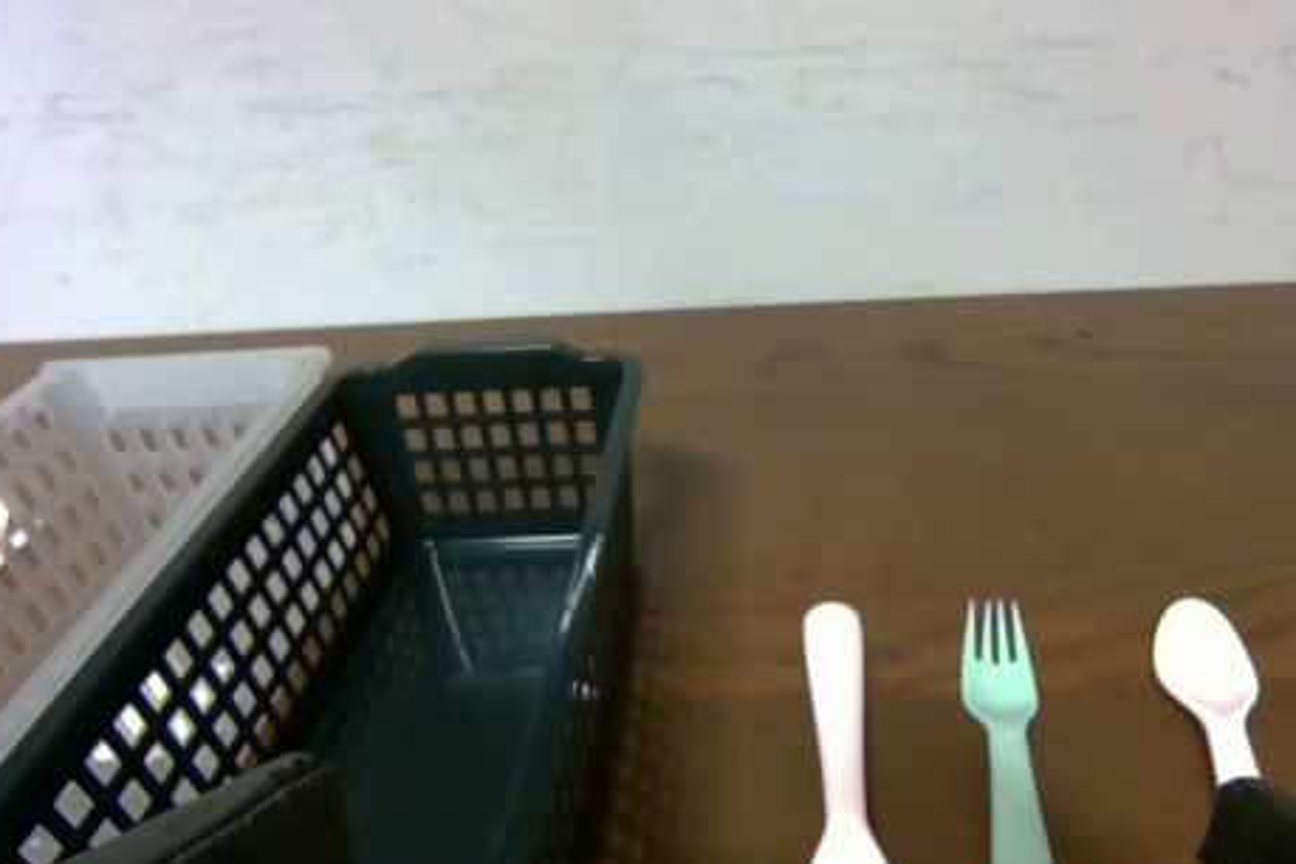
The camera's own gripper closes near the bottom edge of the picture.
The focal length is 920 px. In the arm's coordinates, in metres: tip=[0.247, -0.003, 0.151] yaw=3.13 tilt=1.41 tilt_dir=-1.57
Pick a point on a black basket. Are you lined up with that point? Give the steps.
Black basket: pixel (385, 622)
Spot straight below the gripper: below the picture
Error right in the picture ≈ -0.171 m
Error up in the picture ≈ 0.220 m
Picture right, in the arm's axes = (cos(yaw), sin(yaw)) = (cos(3.13), sin(3.13)) = (-1.000, 0.012)
Picture up, in the arm's axes = (-sin(yaw), cos(yaw)) = (-0.012, -1.000)
Move = error right × picture right + error up × picture up = -0.171 × (-1.000, 0.012) + 0.220 × (-0.012, -1.000) = (0.168, -0.222) m
Goal = tip + move = (0.247, -0.003) + (0.168, -0.222) = (0.415, -0.225) m
Distance to move = √(0.168² + (-0.222)²) = 0.278 m
Lined up (within 0.02 m)? 0.278 ≥ 0.02, so no
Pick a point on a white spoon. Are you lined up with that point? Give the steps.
White spoon: pixel (1201, 653)
Spot straight below the gripper: below the picture
Error right in the picture ≈ 0.138 m
Error up in the picture ≈ 0.182 m
Picture right, in the arm's axes = (cos(yaw), sin(yaw)) = (cos(3.13), sin(3.13)) = (-1.000, 0.012)
Picture up, in the arm's axes = (-sin(yaw), cos(yaw)) = (-0.012, -1.000)
Move = error right × picture right + error up × picture up = 0.138 × (-1.000, 0.012) + 0.182 × (-0.012, -1.000) = (-0.140, -0.180) m
Goal = tip + move = (0.247, -0.003) + (-0.140, -0.180) = (0.107, -0.183) m
Distance to move = √((-0.140)² + (-0.180)²) = 0.228 m
Lined up (within 0.02 m)? 0.228 ≥ 0.02, so no
